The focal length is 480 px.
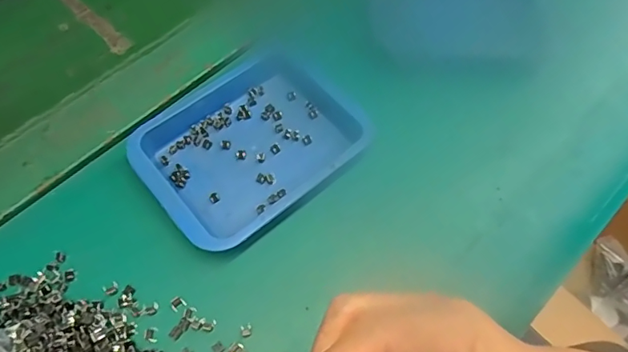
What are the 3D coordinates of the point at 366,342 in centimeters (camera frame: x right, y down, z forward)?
(2.1, 6.5, 18.9)

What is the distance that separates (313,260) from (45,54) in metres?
0.290

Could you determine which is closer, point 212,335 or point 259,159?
point 212,335

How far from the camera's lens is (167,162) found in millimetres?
362

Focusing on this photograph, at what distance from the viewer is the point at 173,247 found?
338 mm

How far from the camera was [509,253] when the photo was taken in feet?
1.116

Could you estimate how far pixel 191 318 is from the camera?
0.310m

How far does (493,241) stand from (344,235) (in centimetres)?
10.7

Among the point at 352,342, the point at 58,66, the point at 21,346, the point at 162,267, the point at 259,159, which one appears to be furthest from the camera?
the point at 58,66

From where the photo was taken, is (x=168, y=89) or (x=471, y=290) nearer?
(x=471, y=290)

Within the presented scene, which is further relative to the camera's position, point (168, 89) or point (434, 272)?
point (168, 89)

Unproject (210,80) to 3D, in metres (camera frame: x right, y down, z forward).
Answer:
(-0.085, -0.078, 0.393)

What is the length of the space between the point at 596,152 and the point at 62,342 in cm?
40.2

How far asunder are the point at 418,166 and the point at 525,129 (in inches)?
3.98

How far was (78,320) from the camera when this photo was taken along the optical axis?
0.985 ft

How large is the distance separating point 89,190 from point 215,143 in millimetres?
98

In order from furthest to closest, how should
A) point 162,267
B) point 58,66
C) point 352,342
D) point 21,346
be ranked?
point 58,66 > point 162,267 > point 21,346 > point 352,342

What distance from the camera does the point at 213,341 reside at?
0.306 metres

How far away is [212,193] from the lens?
349 millimetres

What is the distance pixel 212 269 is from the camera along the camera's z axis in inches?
13.07

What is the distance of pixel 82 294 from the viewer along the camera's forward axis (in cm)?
31.4

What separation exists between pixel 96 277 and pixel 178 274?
5.4 cm

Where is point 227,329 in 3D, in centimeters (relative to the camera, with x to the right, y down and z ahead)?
(-5.6, 9.9, 31.1)
